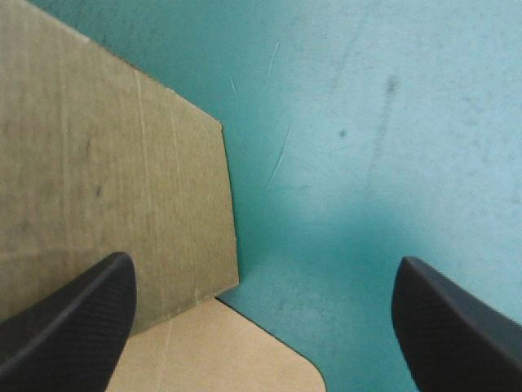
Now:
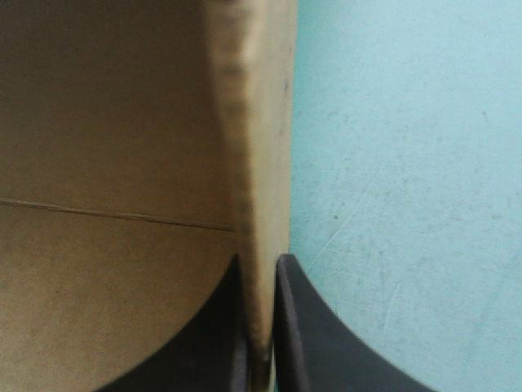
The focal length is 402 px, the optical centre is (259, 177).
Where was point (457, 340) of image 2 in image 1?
[325, 78]
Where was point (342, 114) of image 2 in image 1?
out of view
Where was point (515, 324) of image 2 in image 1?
[374, 55]
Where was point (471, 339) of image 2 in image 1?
[337, 75]
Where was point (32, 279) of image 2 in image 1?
out of view
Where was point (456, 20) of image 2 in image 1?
out of view
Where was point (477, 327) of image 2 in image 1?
[342, 64]
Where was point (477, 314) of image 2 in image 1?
[343, 54]
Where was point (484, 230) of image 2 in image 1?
out of view
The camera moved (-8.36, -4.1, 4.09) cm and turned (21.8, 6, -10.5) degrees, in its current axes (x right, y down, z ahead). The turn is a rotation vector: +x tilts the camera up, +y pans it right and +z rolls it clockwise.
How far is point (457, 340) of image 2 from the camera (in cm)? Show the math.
Same point in image 1: (325, 78)
Lens distortion: small
Without the rotation = (325, 78) rotated by (-21.8, -6, 10.5) degrees = (284, 242)
Disparity in x = 284 - 457 = -173 px
Pixels from centre = 284 - 259 = 25 px
Depth = (focal length × move right - pixels from centre × move ahead) / disparity = (402 × (-8.36) - 25 × 4.09) / (-173) = (-3360.72 - 102.25) / (-173) = -3462.97 / (-173) = 20.0 cm
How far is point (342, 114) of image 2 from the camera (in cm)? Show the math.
Same point in image 1: out of view, so can't triangulate
Estimated depth ≈ 27.0 cm
